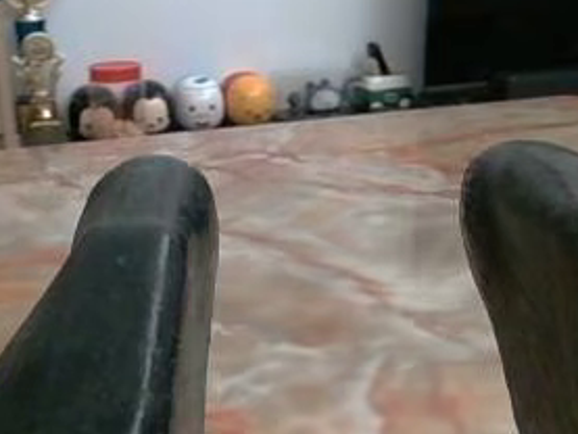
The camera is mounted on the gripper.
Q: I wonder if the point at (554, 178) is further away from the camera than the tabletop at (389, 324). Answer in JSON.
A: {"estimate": false}
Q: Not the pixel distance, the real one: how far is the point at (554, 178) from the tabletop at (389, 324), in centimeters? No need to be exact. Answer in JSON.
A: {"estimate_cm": 44}
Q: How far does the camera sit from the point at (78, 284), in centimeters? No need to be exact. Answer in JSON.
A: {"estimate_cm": 7}
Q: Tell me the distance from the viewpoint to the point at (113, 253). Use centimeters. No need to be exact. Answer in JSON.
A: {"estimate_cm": 7}
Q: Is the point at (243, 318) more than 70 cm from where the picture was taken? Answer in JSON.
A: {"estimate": false}
